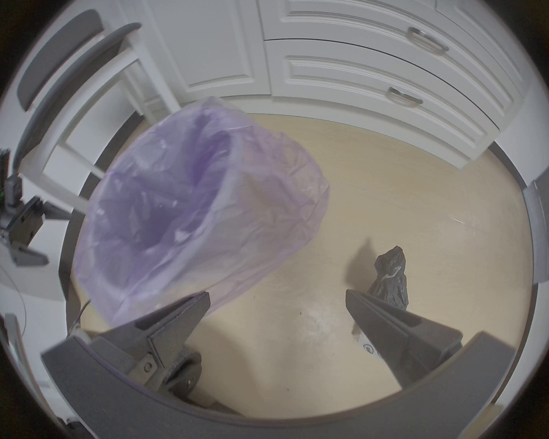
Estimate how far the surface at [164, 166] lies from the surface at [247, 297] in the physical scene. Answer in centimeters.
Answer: 28.3
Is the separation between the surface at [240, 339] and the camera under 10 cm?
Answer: No
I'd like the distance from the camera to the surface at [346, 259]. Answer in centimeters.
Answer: 29.3
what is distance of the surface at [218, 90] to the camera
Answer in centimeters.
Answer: 40.7
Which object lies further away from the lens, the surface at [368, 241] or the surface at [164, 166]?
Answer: surface at [368, 241]
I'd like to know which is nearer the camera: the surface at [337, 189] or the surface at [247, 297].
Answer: surface at [247, 297]
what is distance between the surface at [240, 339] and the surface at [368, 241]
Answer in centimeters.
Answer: 35.3
